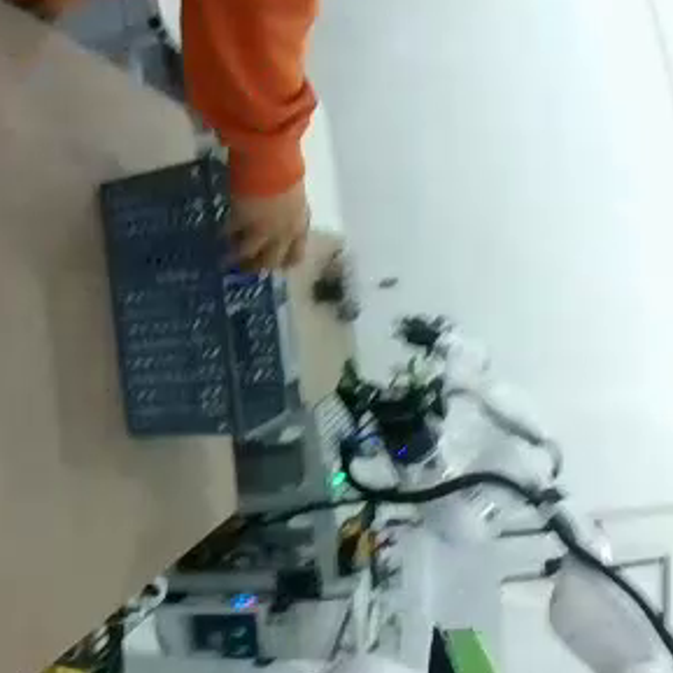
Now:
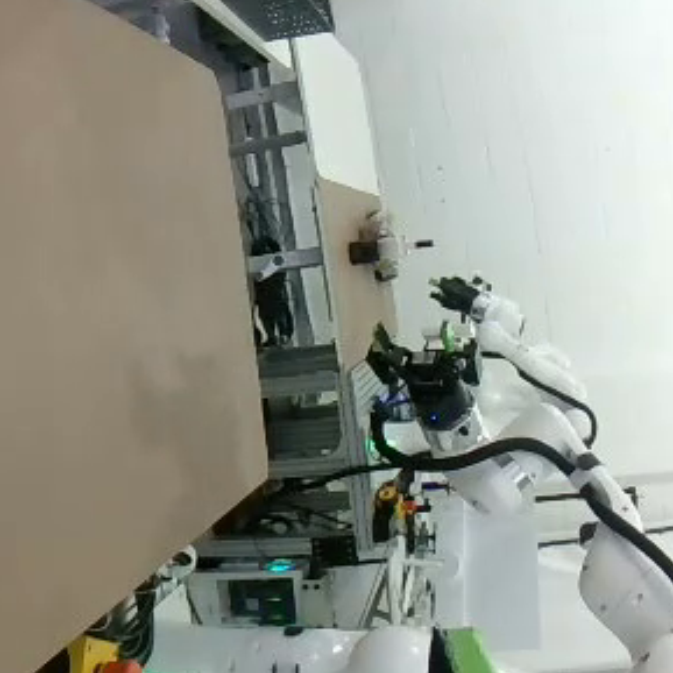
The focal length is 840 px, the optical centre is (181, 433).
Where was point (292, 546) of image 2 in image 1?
[256, 580]
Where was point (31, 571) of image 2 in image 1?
[7, 597]
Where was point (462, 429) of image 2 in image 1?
[429, 463]
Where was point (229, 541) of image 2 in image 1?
[193, 575]
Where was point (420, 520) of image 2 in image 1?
[384, 555]
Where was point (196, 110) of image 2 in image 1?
[170, 146]
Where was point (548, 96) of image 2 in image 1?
[513, 136]
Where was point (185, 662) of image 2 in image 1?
out of view
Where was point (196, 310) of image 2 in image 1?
hidden
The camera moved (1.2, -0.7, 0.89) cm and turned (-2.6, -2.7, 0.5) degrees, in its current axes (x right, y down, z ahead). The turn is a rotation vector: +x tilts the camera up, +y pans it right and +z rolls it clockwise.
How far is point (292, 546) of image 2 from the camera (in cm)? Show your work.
Match in image 1: (256, 580)
Lens distortion: small
Corrected for the turn = (256, 580) rotated by (2.6, 2.7, -0.5) degrees = (297, 541)
Disparity in x = 297 - 292 = 5 px, too small to triangulate
Depth by eye ≈ 303.0 cm
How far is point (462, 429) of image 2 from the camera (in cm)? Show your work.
Match in image 1: (429, 463)
Lens distortion: too large to triangulate
Depth by eye ≈ 113.8 cm
